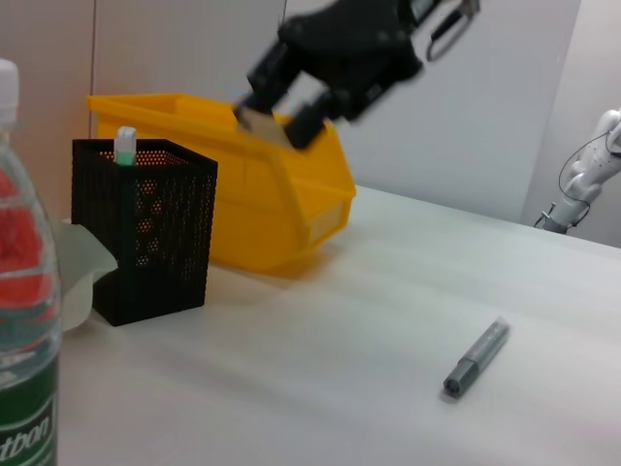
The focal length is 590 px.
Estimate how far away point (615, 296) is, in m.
0.591
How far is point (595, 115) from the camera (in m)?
2.371
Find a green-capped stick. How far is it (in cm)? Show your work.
Location: (124, 145)
Opposite edges: (125, 126), (125, 165)
Size in pixels = 165 − 126 = 39 px
True size ≈ 2.3 cm
Distance = focal length × true size ÷ size in pixels = 590 × 2.3 ÷ 39 = 34.8 cm
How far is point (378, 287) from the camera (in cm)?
52.3
